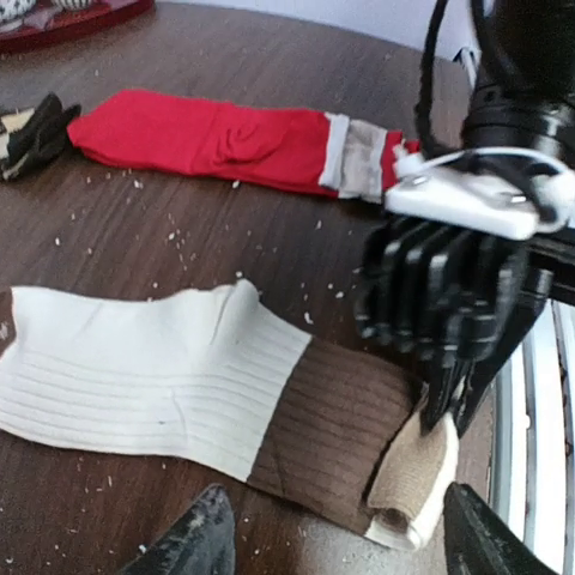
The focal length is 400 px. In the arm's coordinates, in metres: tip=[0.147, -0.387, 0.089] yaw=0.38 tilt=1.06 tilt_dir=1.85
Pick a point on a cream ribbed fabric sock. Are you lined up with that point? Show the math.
Cream ribbed fabric sock: at (197, 376)
Spot straight below the gripper: (306, 523)
Offset right in the picture ≈ -0.056 m
Offset up in the picture ≈ 0.064 m
Picture right, in the arm's axes = (cos(yaw), sin(yaw)) = (cos(0.38), sin(0.38)) = (0.929, 0.371)
Picture up, in the arm's axes = (-sin(yaw), cos(yaw)) = (-0.371, 0.929)
Move = offset right × picture right + offset up × picture up = -0.056 × (0.929, 0.371) + 0.064 × (-0.371, 0.929) = (-0.076, 0.039) m
Goal = tip + move = (0.147, -0.387) + (-0.076, 0.039) = (0.071, -0.348) m
Length of the move = √((-0.076)² + 0.039²) = 0.085 m
Lined up (within 0.02 m)? 0.085 ≥ 0.02, so no
